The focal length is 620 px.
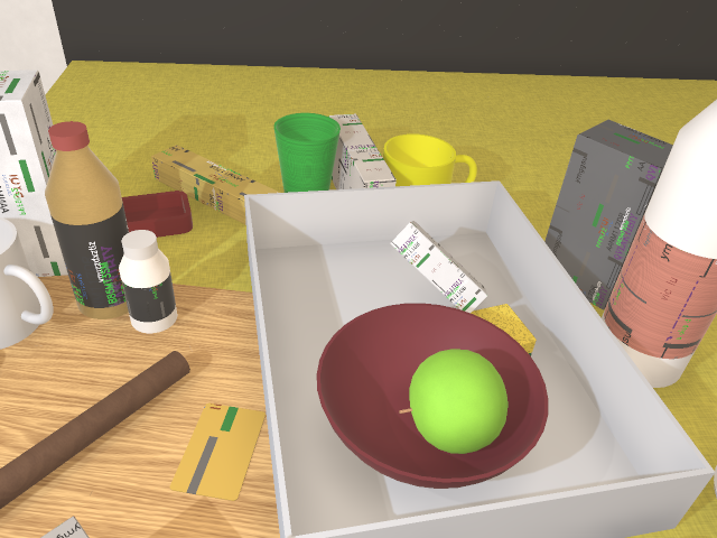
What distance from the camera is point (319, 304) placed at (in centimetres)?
65.1

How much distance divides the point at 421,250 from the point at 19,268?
0.366 metres

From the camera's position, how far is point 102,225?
1.820 ft

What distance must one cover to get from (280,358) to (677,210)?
14.44 inches

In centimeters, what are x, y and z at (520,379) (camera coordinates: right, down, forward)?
(13.8, 9.4, 52.4)

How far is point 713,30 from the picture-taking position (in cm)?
120.3

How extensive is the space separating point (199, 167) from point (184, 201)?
0.061m

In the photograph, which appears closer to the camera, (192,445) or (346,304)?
(192,445)

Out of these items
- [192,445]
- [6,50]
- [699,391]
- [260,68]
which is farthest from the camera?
[6,50]

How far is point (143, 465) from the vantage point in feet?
1.608

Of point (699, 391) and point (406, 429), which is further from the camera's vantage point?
point (699, 391)

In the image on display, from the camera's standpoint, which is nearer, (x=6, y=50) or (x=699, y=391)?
(x=699, y=391)

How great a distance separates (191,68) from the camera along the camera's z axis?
1144mm

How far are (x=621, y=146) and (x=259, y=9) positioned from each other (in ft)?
2.482

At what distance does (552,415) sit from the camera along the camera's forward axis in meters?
0.553

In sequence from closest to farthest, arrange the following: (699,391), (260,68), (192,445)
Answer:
(192,445)
(699,391)
(260,68)

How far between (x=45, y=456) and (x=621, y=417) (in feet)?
1.526

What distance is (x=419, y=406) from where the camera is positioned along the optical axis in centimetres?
47.5

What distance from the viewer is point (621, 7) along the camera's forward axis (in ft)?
3.809

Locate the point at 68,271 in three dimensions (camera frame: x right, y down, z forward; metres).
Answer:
(-0.277, 0.003, 0.589)

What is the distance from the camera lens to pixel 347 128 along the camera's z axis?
80.1 centimetres

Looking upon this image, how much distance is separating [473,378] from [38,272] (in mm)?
474

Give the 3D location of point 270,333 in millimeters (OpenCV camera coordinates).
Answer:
(-87, 64, 612)
